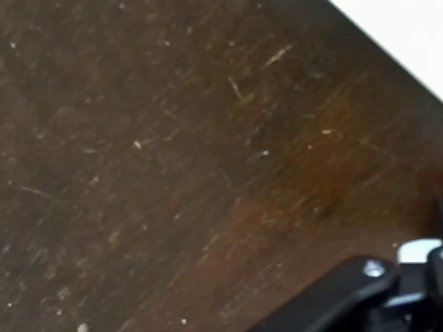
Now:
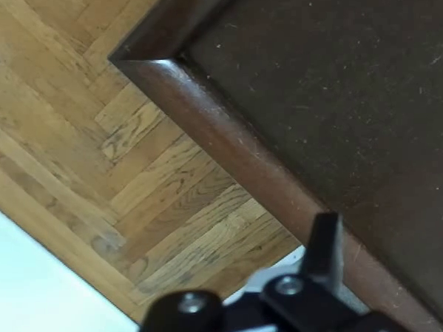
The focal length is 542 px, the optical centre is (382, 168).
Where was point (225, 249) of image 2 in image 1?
out of view
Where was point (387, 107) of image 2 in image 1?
out of view
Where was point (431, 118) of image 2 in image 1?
out of view
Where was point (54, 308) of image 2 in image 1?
out of view
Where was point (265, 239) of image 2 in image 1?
out of view
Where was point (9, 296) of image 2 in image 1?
out of view
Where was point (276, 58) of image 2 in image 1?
out of view
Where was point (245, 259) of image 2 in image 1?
out of view
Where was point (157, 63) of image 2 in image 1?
out of view
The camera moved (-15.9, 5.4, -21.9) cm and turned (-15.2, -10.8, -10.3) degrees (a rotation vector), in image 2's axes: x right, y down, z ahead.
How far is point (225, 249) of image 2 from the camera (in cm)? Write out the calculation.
Match in image 1: out of view, so can't triangulate
Estimated depth ≈ 141.1 cm
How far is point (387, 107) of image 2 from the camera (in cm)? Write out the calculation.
Match in image 1: out of view, so can't triangulate
Estimated depth ≈ 42.6 cm
